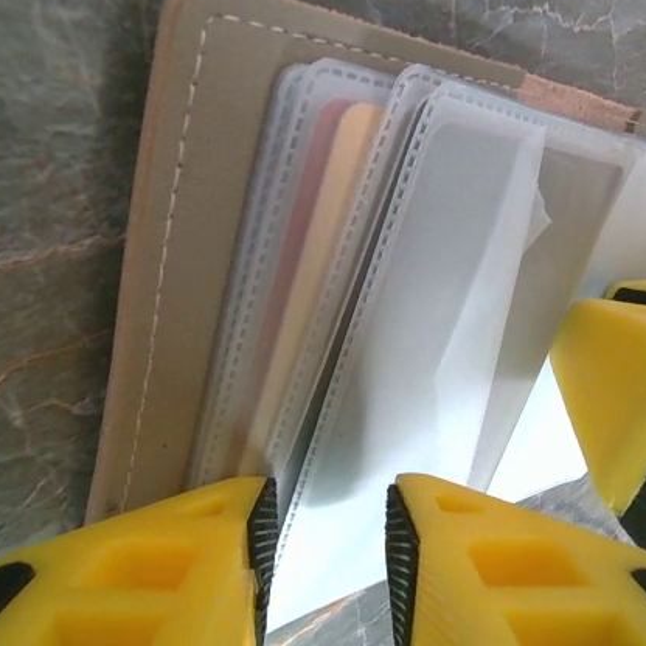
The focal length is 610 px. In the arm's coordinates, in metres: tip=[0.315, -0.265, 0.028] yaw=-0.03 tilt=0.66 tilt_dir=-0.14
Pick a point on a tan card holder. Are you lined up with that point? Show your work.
Tan card holder: pixel (180, 210)
Where the gripper would land if lowered vertically: (309, 480)
Offset right in the picture ≈ -0.012 m
Offset up in the picture ≈ 0.049 m
Picture right, in the arm's axes = (cos(yaw), sin(yaw)) = (cos(-0.03), sin(-0.03)) = (1.000, -0.030)
Picture up, in the arm's axes = (-sin(yaw), cos(yaw)) = (0.030, 1.000)
Move = offset right × picture right + offset up × picture up = -0.012 × (1.000, -0.030) + 0.049 × (0.030, 1.000) = (-0.011, 0.049) m
Target = tip + move = (0.315, -0.265) + (-0.011, 0.049) = (0.304, -0.216) m
Distance to move = √((-0.011)² + 0.049²) = 0.050 m
Lined up (within 0.02 m)? 0.050 ≥ 0.02, so no
